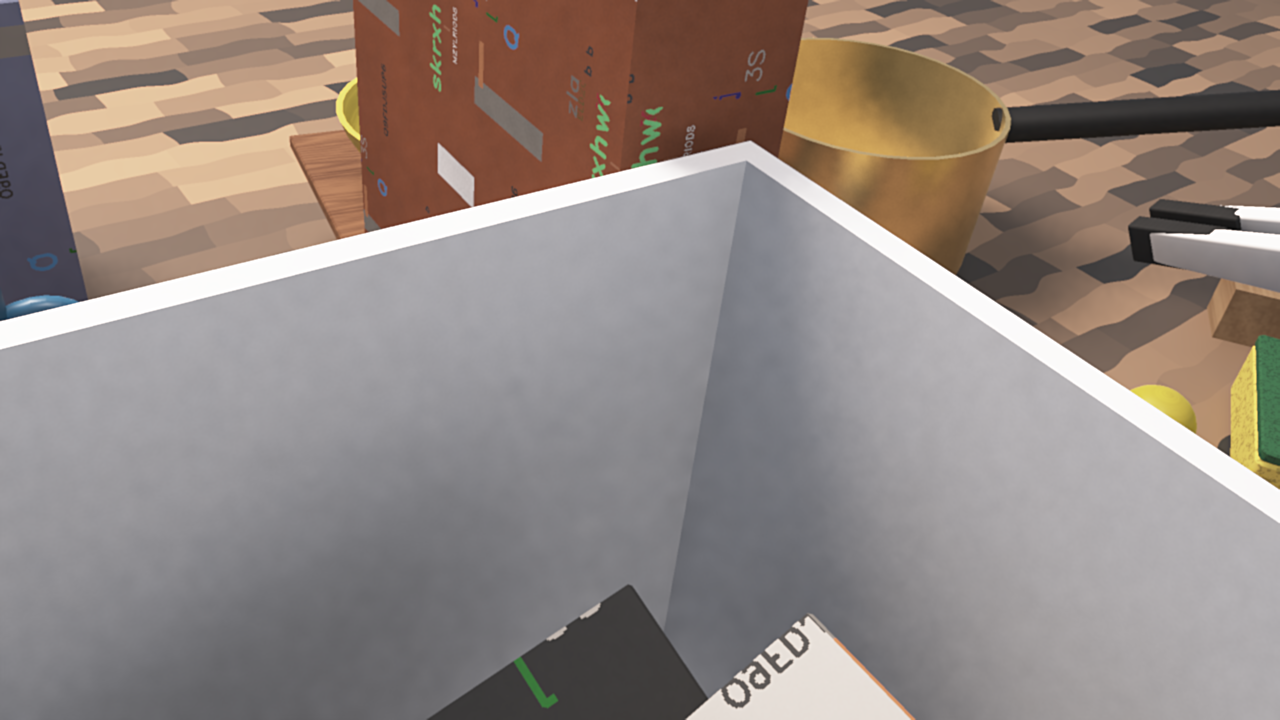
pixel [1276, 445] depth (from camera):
535 millimetres.
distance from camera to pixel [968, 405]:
271 millimetres.
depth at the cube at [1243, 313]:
663 millimetres.
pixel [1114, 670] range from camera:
258 millimetres.
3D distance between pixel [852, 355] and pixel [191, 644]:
187 millimetres.
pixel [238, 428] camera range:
261 millimetres.
